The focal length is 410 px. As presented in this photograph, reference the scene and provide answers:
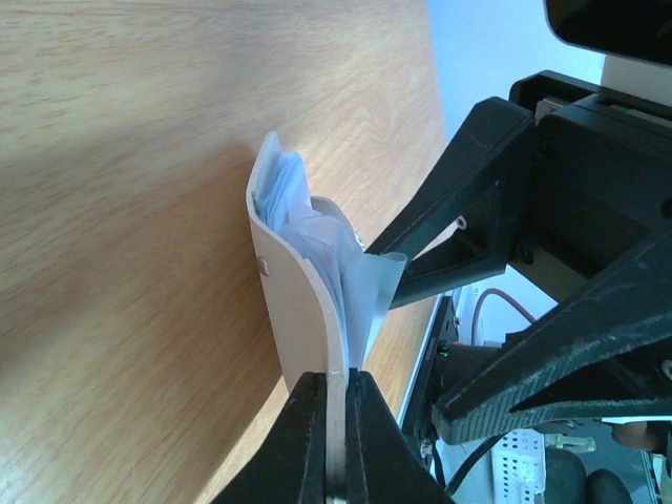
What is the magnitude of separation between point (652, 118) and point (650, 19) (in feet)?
0.087

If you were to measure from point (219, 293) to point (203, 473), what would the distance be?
0.066 m

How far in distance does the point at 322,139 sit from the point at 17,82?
0.162 meters

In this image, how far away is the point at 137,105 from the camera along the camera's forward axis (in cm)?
13.2

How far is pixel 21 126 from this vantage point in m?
0.102

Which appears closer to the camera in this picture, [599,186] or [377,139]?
[599,186]

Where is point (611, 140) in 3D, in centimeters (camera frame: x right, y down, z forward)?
(7.3, -2.9, 10.7)

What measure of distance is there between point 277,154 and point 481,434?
140 mm

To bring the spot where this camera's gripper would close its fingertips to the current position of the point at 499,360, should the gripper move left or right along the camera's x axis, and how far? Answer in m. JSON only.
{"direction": "right", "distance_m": 0.036}

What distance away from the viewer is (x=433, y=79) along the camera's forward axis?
1.653ft

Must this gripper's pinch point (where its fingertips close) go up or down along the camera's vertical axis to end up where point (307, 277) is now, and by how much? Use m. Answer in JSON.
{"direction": "up", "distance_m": 0.027}

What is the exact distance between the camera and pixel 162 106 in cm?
14.1

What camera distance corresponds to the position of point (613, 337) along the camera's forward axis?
84 mm

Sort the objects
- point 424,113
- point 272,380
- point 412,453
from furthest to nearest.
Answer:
point 424,113
point 272,380
point 412,453

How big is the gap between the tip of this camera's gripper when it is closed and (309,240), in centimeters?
4.3

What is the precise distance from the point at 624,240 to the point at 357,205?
0.181m

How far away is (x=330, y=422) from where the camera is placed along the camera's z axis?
0.244ft

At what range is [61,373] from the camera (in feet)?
0.355

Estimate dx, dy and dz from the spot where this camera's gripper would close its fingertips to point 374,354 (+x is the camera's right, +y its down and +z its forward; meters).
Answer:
(0.030, 0.044, 0.207)

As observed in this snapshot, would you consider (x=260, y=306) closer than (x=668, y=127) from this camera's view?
No

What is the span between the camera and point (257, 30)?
19.1 centimetres

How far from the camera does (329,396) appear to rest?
0.079 m

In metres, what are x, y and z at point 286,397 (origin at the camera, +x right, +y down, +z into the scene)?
(-0.023, 0.072, 0.200)

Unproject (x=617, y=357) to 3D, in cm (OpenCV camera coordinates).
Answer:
(8.1, 3.1, 11.6)

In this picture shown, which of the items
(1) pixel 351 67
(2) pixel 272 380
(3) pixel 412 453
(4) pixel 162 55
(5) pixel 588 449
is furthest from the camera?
(5) pixel 588 449

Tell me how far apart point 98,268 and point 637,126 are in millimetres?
155
